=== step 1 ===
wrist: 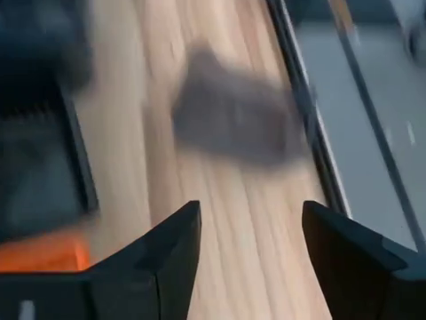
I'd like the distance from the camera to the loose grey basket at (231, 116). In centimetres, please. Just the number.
47.3
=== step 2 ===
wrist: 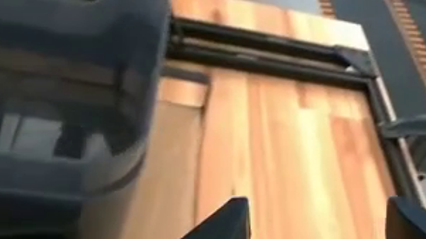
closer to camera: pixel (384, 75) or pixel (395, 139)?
pixel (395, 139)
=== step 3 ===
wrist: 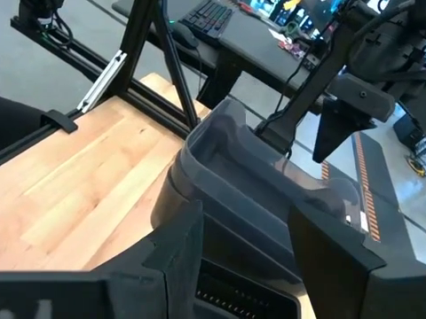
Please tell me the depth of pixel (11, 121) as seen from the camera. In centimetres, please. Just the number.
52.8
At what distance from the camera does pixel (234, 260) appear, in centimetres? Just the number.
28.1
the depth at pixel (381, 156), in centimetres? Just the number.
406.9
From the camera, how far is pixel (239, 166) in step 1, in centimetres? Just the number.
44.9
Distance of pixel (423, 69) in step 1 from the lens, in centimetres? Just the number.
187.8
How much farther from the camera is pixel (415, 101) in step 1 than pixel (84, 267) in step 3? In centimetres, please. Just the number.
135.9
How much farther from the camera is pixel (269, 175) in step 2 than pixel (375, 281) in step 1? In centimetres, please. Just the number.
46.6
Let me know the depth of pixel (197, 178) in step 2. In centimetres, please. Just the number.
50.5
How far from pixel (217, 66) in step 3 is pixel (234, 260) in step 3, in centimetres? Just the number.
80.5
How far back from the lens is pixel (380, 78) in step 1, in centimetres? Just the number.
176.4
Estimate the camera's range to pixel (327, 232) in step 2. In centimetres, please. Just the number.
48.8
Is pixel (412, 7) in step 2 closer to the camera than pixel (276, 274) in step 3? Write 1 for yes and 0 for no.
0
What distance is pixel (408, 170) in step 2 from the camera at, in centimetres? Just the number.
56.4
